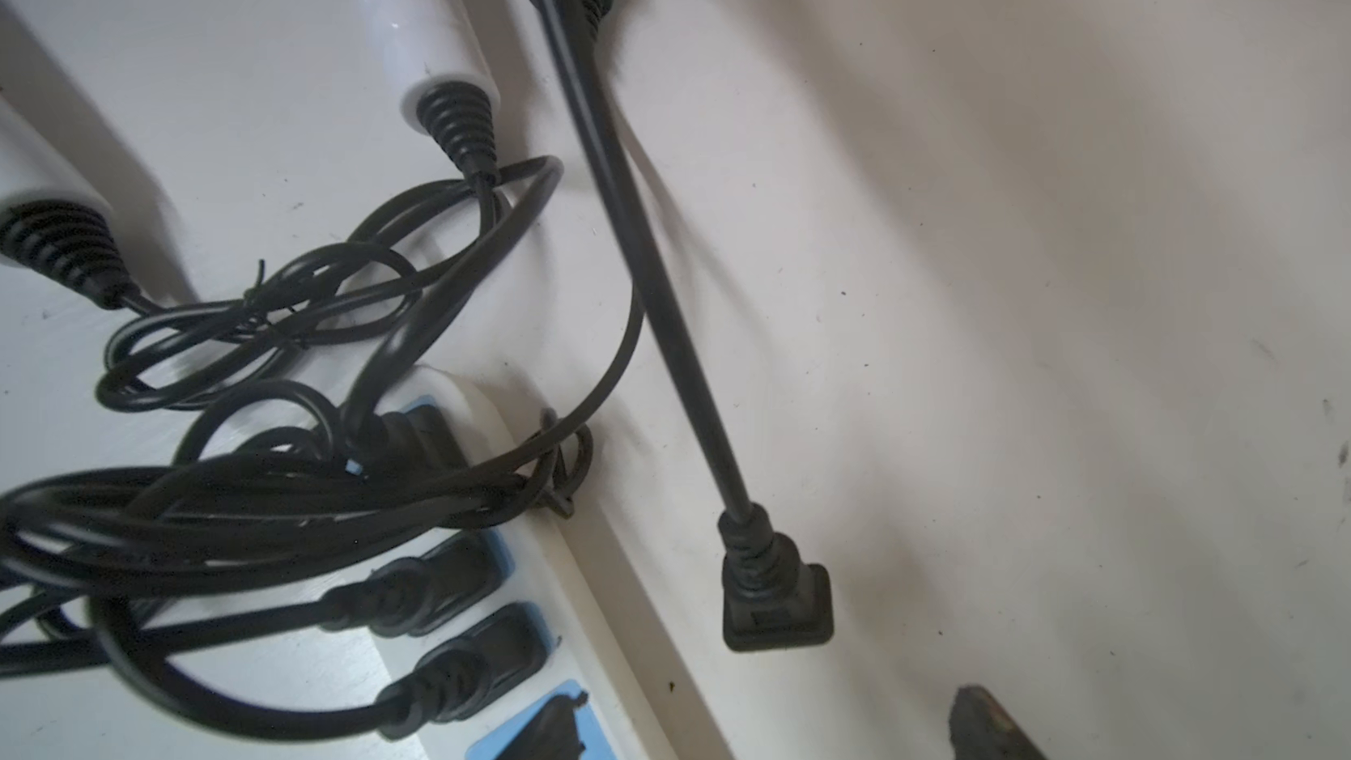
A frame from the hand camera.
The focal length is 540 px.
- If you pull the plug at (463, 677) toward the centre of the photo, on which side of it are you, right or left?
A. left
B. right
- B
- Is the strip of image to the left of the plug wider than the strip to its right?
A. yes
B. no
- B
